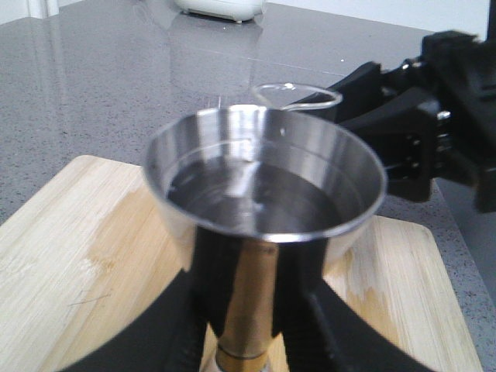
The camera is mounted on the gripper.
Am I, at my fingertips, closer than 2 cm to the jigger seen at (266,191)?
no
